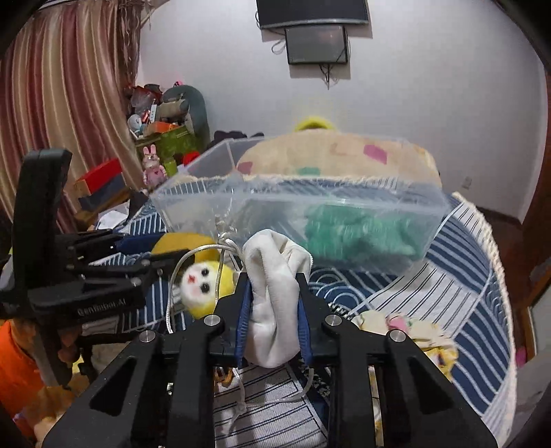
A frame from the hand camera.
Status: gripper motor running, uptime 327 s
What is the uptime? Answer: 327 s
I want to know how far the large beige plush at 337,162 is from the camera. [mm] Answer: 271 mm.
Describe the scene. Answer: A clear plastic bin holding soft items sits on a bed with a blue and white patterned cover, with more soft items around it. Dark gripper fingers hold a white soft item in front, and a second black gripper device is at the left near an orange sleeve. Behind are a curtain, a pale wall and some clutter.
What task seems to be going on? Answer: Soft items seem to be getting picked up and put into a clear bin.
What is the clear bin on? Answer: The patterned bedcover
